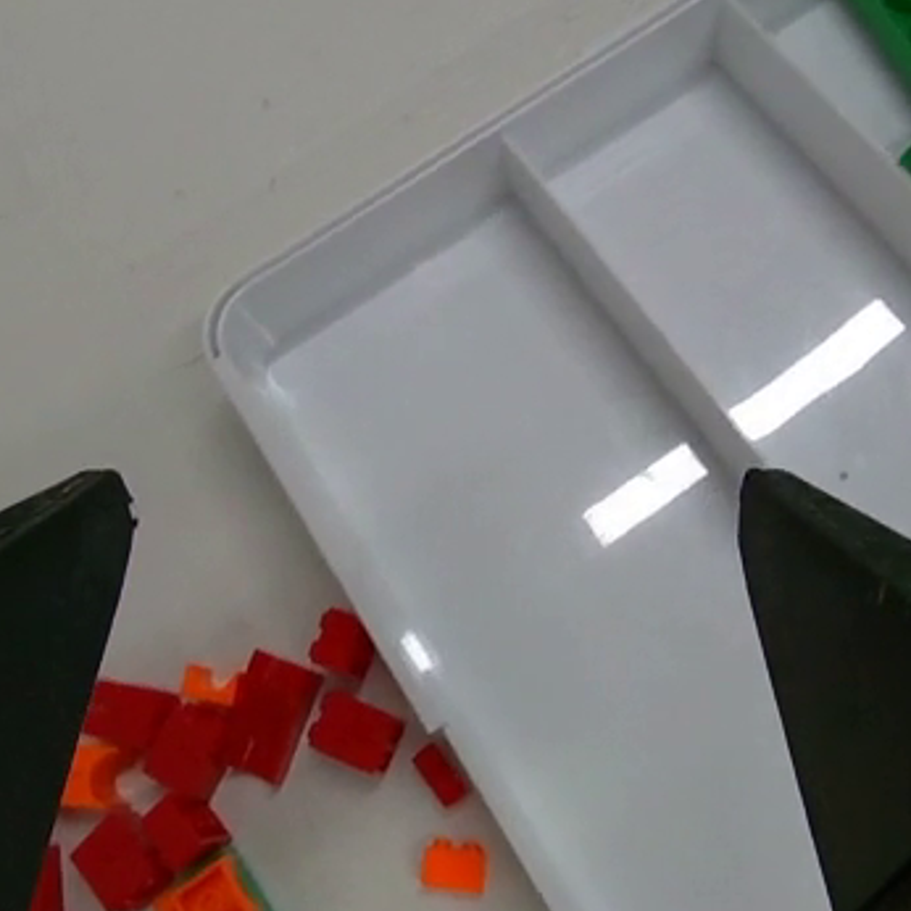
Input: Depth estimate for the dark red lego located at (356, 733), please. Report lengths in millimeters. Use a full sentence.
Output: From the lens, the dark red lego located at (356, 733) is about 269 mm away.
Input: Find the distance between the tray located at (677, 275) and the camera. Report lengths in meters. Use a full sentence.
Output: The distance from the camera to the tray located at (677, 275) is 0.312 m.
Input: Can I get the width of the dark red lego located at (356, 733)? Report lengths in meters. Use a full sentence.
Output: Measured across, the dark red lego located at (356, 733) comes to 0.022 m.
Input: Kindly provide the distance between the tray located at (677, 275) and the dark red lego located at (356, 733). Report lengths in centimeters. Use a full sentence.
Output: From the tray located at (677, 275) to the dark red lego located at (356, 733) it is 16.1 cm.
